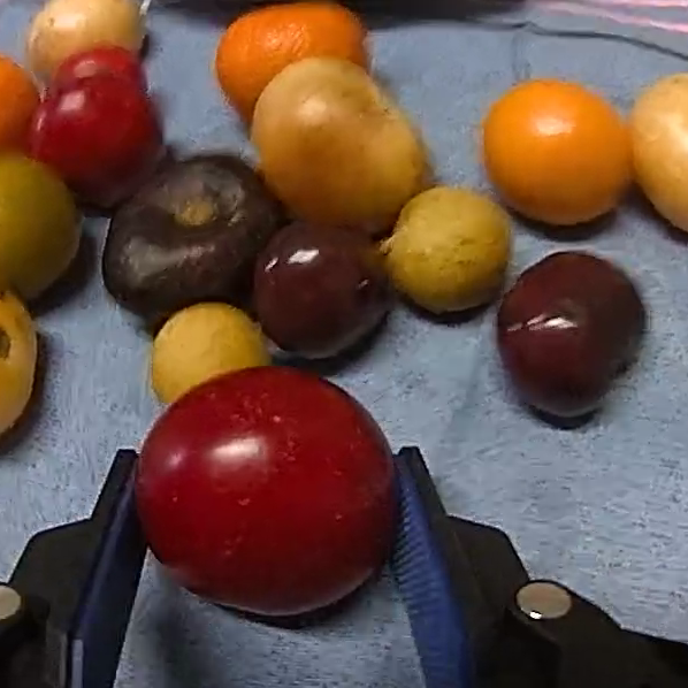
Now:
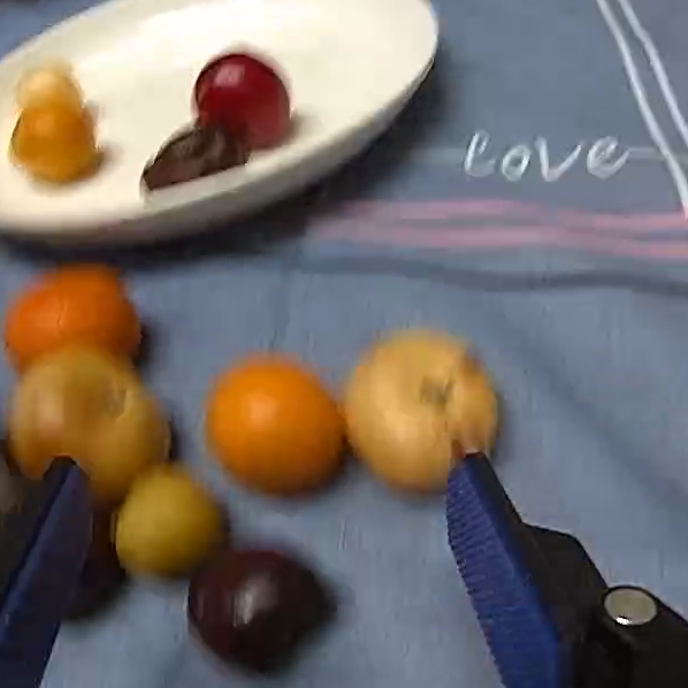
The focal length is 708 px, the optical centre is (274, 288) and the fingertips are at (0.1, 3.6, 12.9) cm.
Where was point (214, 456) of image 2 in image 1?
[490, 179]
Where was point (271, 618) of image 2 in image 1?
[603, 336]
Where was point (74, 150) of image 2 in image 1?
out of view
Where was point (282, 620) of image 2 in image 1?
[613, 341]
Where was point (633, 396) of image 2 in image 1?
out of view
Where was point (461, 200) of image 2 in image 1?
out of view
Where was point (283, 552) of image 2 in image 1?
[607, 262]
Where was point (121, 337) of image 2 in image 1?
[356, 67]
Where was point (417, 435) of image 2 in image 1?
out of view
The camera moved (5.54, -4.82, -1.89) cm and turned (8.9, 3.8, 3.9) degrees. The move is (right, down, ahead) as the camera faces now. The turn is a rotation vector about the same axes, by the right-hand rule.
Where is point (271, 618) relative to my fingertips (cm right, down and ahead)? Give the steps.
In image 1: (603, 336)
Lens distortion: too large to triangulate
Estimated depth: about 14.1 cm
Right of the camera: about 0.0 cm
Down from the camera: about 7.1 cm
Offset = (right, down, depth) - fingertips = (0.0, 7.1, 14.1) - (0.1, 3.6, 12.9) = (-0.1, 3.5, 1.2) cm
Between the fingers? no
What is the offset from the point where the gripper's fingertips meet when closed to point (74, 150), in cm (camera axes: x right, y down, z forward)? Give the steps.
In image 1: out of view, so can't triangulate
Estimated depth: about 30.2 cm
Right of the camera: about -8.9 cm
Down from the camera: about -6.2 cm
Offset = (right, down, depth) - fingertips = (-8.9, -6.2, 30.2) - (0.1, 3.6, 12.9) = (-9.0, -9.8, 17.3) cm
Between the fingers? no
